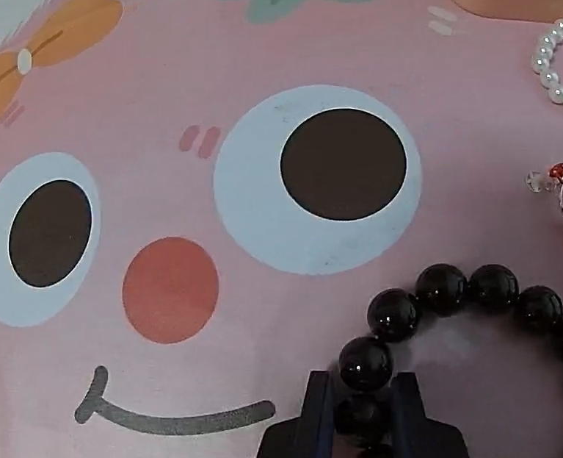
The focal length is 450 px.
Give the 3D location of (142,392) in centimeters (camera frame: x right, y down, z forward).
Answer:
(-4.6, 5.0, 13.4)

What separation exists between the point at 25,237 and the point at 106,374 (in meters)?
0.066

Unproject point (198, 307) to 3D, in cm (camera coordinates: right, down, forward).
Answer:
(-2.6, 2.4, 13.9)

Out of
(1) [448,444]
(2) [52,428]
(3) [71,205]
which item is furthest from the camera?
(3) [71,205]

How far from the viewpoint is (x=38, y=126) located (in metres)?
0.175

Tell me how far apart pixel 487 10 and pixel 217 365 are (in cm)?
17.0

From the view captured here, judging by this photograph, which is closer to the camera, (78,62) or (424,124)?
(424,124)

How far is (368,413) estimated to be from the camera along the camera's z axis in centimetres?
11.3

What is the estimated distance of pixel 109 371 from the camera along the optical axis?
0.137 m

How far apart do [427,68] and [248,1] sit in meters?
0.082

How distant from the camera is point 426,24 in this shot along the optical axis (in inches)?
6.44

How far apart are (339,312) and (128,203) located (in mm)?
83

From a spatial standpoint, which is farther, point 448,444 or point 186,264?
point 186,264

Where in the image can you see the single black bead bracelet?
(504, 365)

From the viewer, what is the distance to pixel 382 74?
15.8 centimetres

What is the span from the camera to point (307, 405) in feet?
0.334

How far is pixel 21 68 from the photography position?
0.625 feet

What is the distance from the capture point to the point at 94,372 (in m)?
0.138
